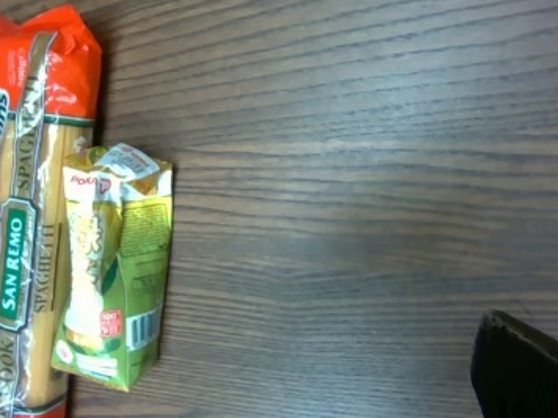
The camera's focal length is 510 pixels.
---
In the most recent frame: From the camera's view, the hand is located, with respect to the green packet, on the right.
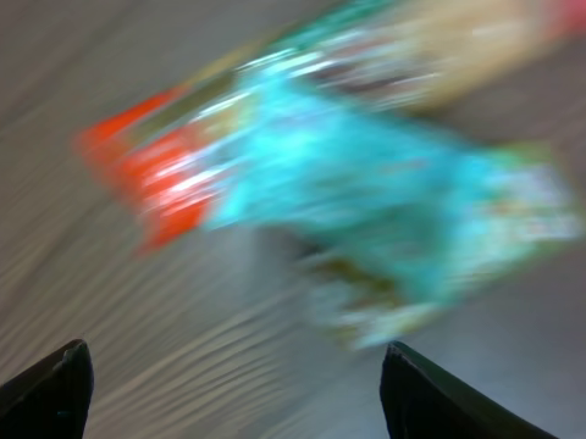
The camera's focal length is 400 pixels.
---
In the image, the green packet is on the right.
